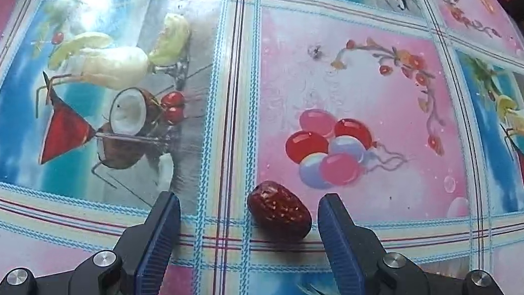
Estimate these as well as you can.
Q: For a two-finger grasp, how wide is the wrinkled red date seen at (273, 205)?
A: 0.018 m
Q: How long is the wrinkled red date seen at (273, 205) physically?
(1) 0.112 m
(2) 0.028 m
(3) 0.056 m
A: (2)
